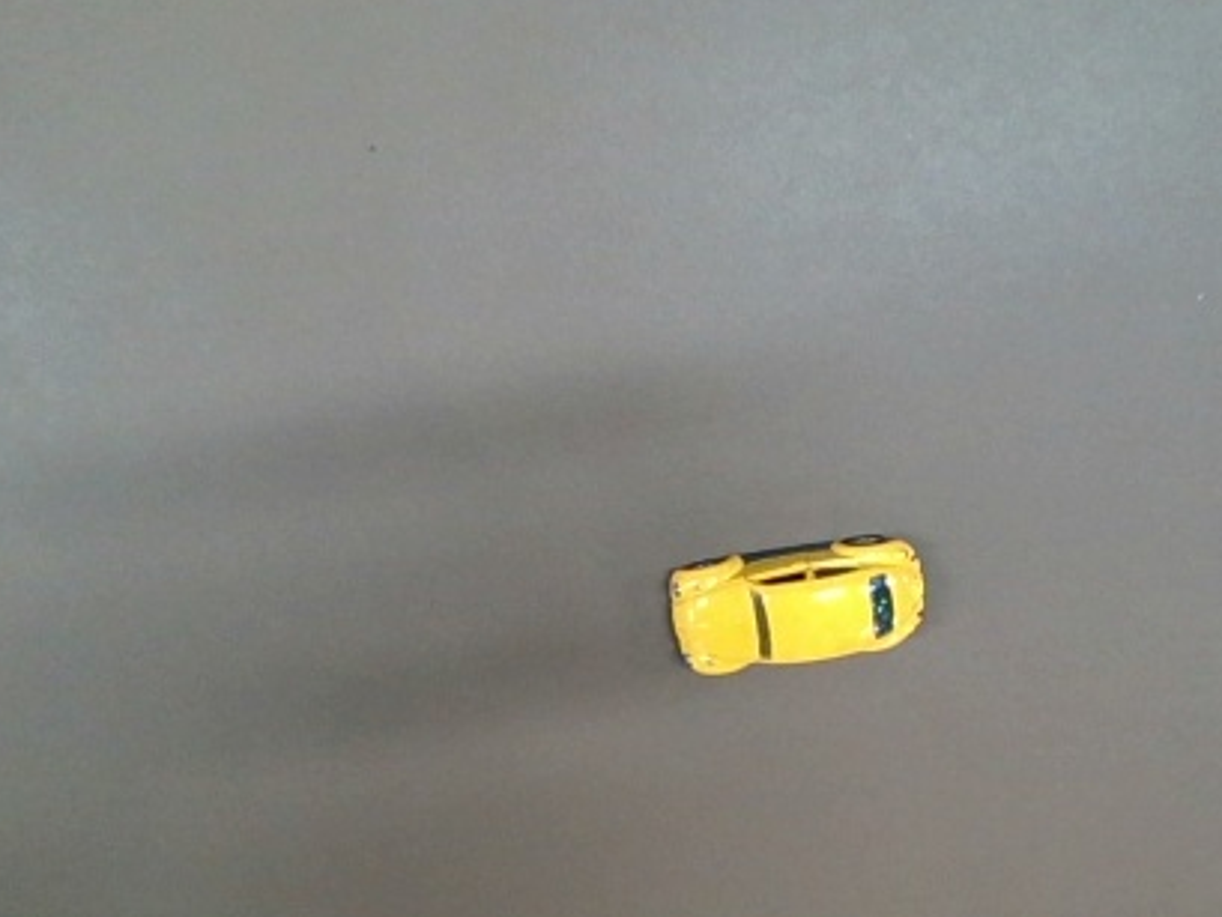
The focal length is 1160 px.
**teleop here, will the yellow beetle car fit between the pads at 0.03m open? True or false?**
False.

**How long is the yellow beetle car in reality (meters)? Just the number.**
0.107

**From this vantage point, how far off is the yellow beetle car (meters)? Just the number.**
0.475

